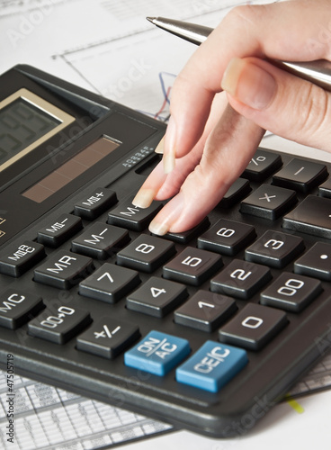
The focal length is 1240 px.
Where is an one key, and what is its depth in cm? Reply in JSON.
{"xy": [212, 366], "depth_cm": 28.7}
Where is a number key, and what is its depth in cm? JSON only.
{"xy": [253, 327], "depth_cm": 29.8}
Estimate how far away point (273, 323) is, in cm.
29.8
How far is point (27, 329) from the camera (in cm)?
31.3
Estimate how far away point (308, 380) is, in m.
0.30
